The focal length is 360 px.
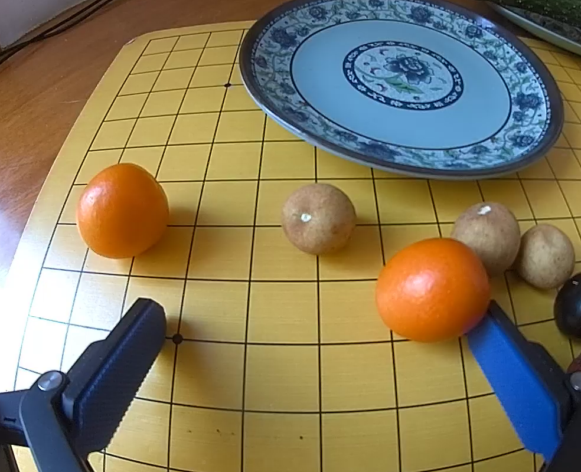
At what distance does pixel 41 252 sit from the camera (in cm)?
13.3

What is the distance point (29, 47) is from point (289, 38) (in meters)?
0.305

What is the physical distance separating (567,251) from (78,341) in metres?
0.176

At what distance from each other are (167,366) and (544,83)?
0.733ft

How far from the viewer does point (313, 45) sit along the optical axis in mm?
188

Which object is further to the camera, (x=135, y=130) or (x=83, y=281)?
(x=135, y=130)

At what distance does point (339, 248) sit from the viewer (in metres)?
0.117

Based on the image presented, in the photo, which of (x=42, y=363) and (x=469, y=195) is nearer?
(x=42, y=363)

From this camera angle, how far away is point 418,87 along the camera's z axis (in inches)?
6.50

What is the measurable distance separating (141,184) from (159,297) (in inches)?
1.57

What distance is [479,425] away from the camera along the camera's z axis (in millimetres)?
91

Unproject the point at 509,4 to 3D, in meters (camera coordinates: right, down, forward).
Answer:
(0.159, -0.166, 0.187)

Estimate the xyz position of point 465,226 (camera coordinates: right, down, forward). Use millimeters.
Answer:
(56, -2, 106)

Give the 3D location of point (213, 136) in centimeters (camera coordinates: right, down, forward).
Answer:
(-3.6, -4.6, 16.1)

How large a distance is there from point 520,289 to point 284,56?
163mm

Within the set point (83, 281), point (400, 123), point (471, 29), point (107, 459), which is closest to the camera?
point (107, 459)

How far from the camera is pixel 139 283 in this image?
125 mm

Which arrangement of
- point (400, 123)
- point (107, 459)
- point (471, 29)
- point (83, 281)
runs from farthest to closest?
1. point (471, 29)
2. point (400, 123)
3. point (83, 281)
4. point (107, 459)

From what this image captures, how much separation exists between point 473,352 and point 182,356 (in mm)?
92

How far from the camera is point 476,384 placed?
9.8cm

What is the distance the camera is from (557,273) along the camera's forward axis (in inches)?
3.86

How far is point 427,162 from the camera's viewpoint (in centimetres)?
13.2

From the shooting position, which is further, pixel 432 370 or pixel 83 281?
pixel 83 281
